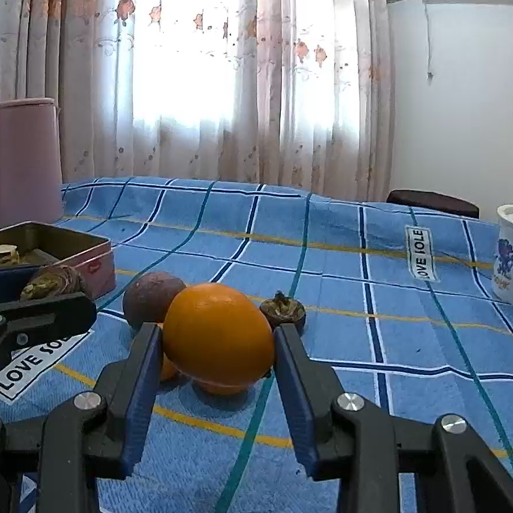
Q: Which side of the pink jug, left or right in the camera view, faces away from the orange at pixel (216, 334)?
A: Left.
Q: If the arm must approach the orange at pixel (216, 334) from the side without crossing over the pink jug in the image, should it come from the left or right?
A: Right.
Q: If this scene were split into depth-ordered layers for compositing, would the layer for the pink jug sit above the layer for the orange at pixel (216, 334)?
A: No.
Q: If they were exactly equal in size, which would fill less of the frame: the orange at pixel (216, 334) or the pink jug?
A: The pink jug.
